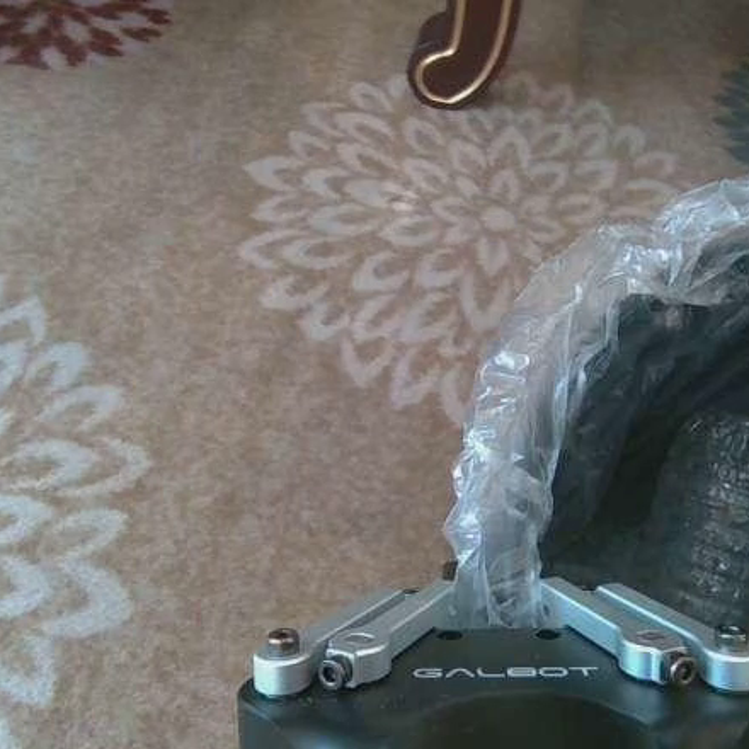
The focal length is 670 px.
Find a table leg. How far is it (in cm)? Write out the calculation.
Position in the image: (463, 41)
Edge pixels: (420, 33), (503, 64)
Size in the image = sqrt((503 - 420)^2 + (64 - 33)^2) = 89 px
True size ≈ 9.0 cm
Distance from the camera = focal length * true size / size in the image = 670 * 9.0 / 89 = 67.8 cm
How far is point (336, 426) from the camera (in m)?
0.501
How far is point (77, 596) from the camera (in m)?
0.418
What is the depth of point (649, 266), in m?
0.175
